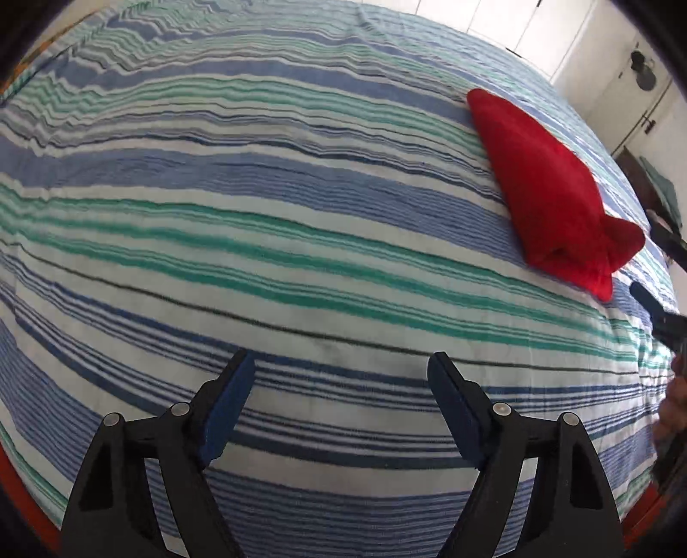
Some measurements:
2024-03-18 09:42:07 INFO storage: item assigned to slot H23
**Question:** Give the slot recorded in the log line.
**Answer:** Slot H23

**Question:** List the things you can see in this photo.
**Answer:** Striped cloth, red folded fabric, black gripper fingers, part of a hand

**Question:** I want to know how far the striped bed cover at (258, 223) is from the camera. I need it in centimeters.
**Answer:** around 16.8cm

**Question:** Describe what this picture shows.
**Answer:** A black two-fingered gripper is over a surface covered with a blue, green and white striped cloth, with a folded red piece of fabric lying toward the far right.

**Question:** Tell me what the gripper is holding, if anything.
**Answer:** The gripper isn't holding anything.

